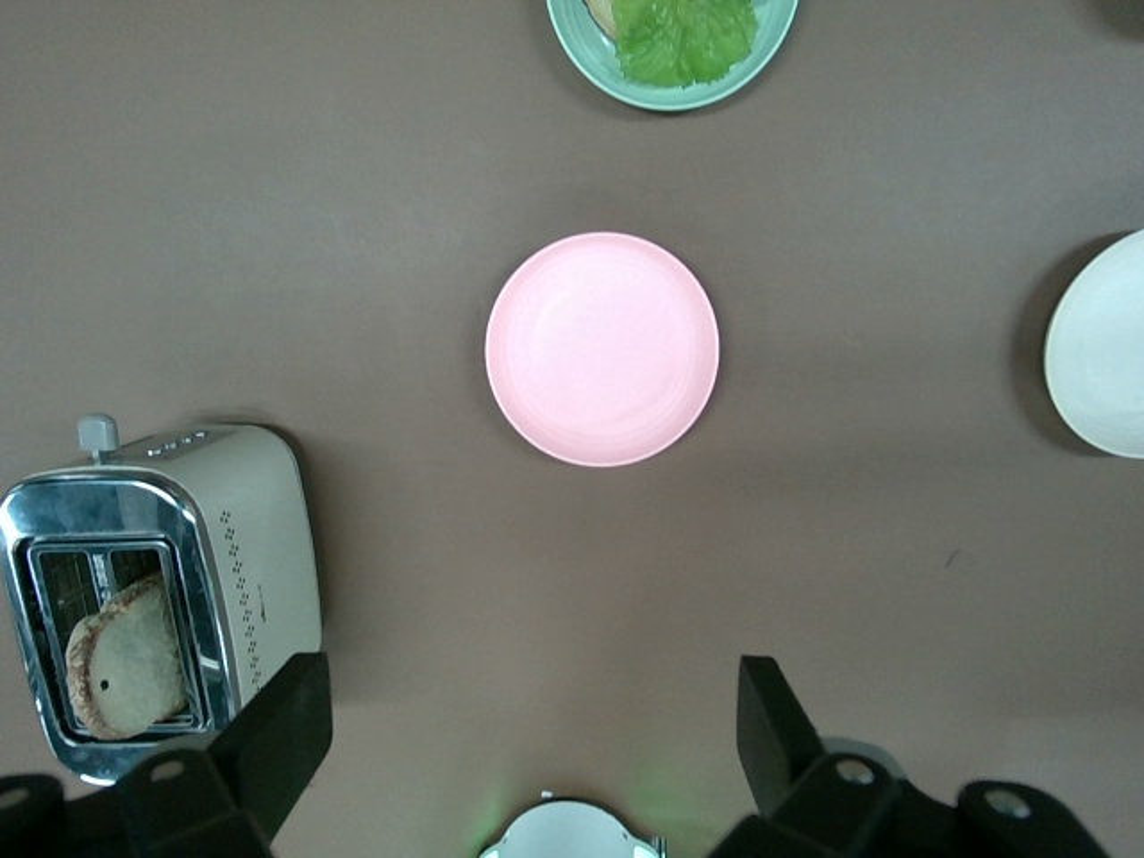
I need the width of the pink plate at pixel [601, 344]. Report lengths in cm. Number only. 19.8
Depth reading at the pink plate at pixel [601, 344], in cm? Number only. 60.9
